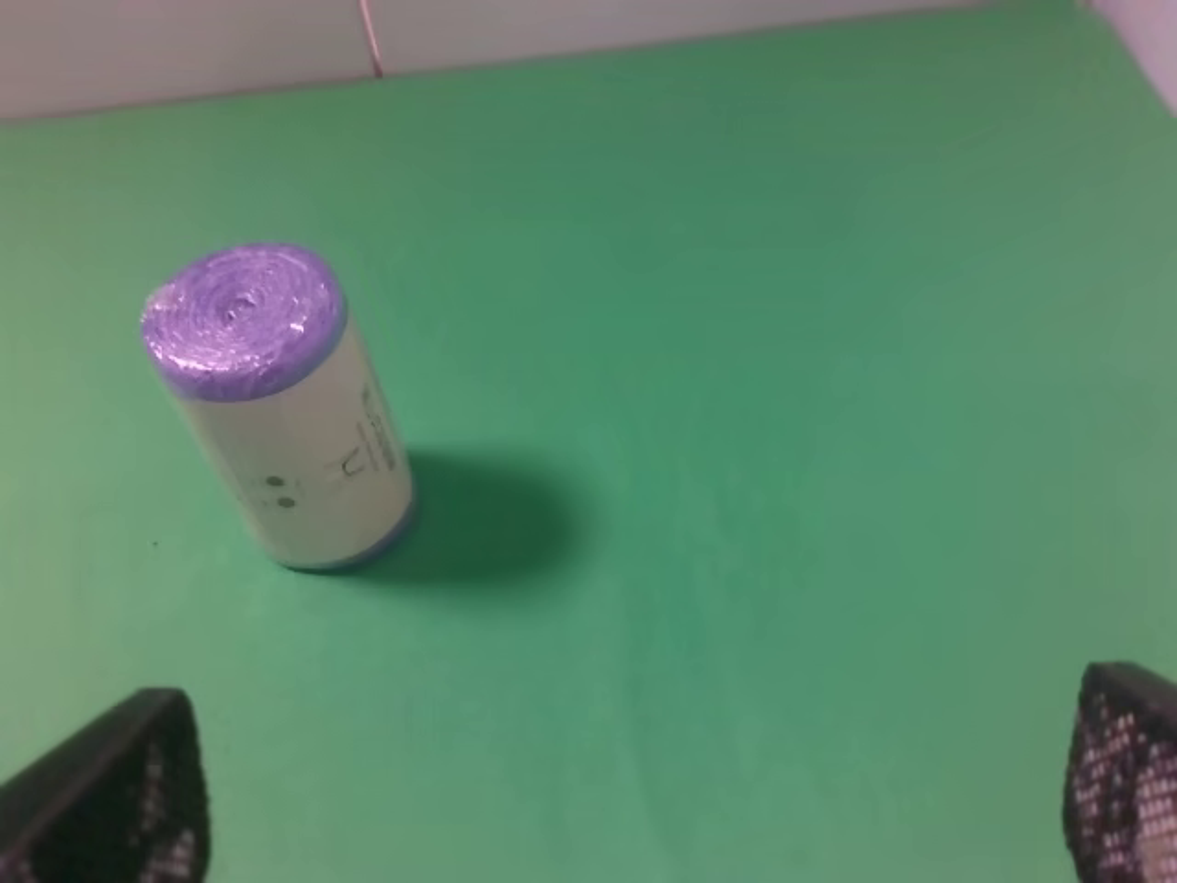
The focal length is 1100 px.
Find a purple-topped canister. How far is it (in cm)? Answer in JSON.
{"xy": [251, 335], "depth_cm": 35.1}
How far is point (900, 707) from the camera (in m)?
0.38
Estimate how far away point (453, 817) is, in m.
0.36
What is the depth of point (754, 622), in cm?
40.4
